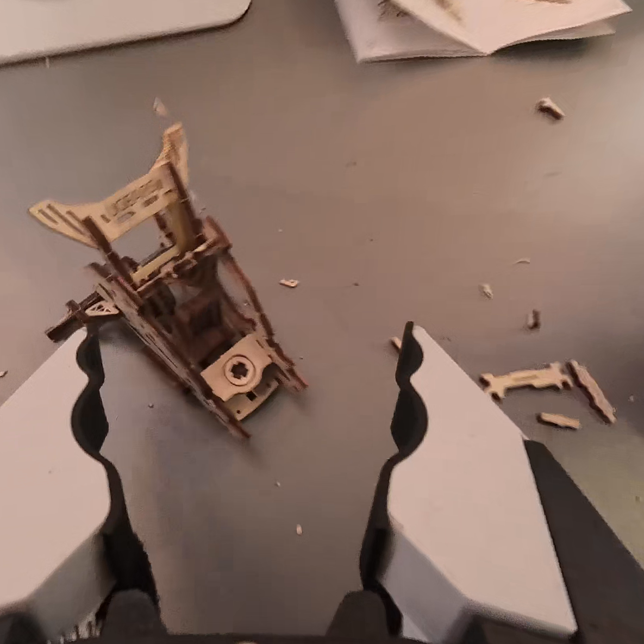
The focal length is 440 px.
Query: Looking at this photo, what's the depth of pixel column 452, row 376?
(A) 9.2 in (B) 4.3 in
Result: B
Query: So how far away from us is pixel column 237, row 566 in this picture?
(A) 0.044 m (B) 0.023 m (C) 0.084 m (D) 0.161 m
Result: D
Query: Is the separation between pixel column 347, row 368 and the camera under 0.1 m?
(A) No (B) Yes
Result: A
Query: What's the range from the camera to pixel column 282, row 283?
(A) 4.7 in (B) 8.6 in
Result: B
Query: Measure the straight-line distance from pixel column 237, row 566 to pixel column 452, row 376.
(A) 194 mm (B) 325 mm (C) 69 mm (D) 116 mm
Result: D
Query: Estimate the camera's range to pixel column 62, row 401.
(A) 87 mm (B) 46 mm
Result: A
